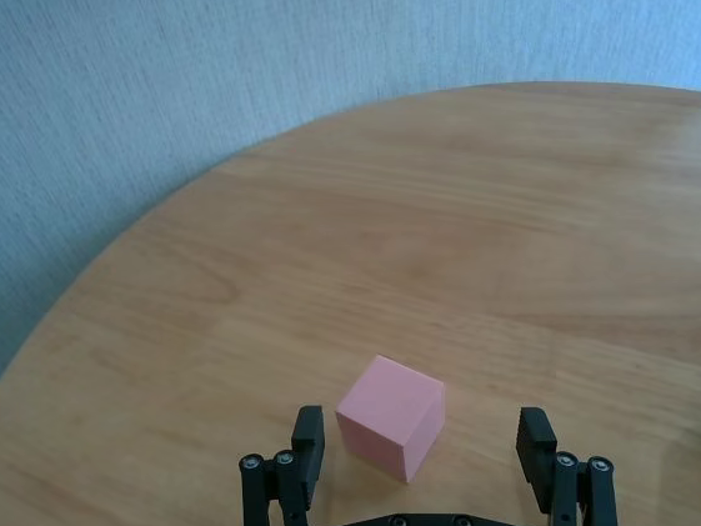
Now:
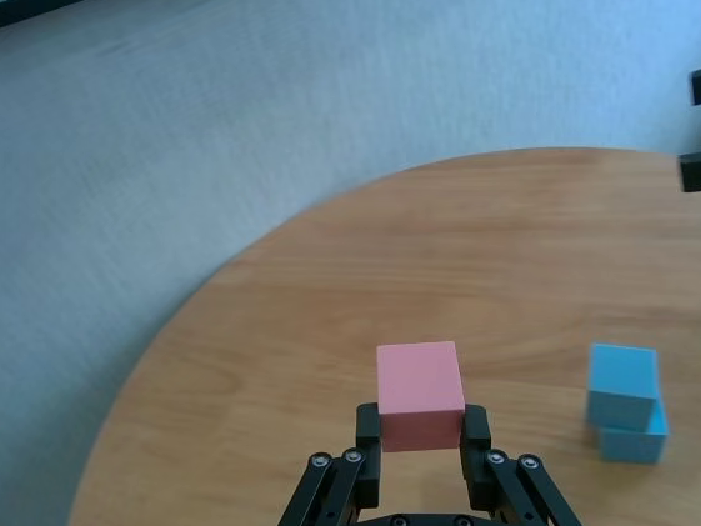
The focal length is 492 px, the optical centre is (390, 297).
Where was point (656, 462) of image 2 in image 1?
out of view
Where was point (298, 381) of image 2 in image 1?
[316, 301]
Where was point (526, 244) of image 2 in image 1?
[629, 184]
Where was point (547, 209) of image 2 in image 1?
[655, 150]
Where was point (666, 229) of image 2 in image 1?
out of view
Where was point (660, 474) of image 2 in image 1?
out of view
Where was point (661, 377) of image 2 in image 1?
out of view
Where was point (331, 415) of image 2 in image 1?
[359, 351]
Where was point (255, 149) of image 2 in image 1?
[299, 11]
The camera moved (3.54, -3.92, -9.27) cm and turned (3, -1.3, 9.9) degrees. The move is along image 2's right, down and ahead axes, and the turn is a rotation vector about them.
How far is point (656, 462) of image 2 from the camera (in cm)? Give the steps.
Match in image 1: out of view, so can't triangulate
Estimated depth ≈ 26.1 cm
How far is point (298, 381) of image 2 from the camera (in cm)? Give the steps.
Match in image 1: (316, 301)
Lens distortion: small
Corrected for the turn = (316, 301) rotated by (-3, 1.3, -9.9) degrees = (331, 338)
Shift in y = 338 - 381 = -43 px
Pixels from centre = 338 - 297 = 41 px
Depth = (focal length * move down - pixels from centre * move ahead) / shift = (492 * (-3.92) - 41 * (-9.27)) / (-43) = (-1928.64 - (-380.07)) / (-43) = -1548.57 / (-43) = 36.0 cm
